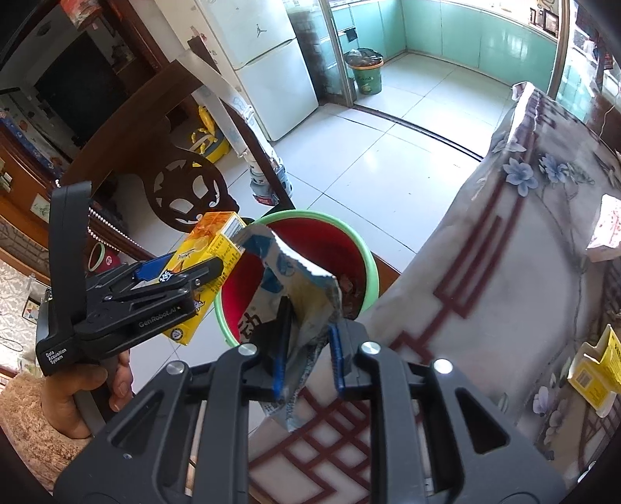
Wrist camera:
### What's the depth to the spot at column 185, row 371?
Close to 2.5 in.

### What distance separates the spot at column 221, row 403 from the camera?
2.0 in or so.

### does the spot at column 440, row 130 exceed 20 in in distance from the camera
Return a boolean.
true

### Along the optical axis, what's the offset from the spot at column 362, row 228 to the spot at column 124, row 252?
About -26.5 in.

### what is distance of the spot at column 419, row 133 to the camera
The spot at column 419, row 133 sits about 48.7 in away.

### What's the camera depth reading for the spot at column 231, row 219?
It's roughly 8.5 in from the lens.

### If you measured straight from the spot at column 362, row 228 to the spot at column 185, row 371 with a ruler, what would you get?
My estimate is 41.4 in.

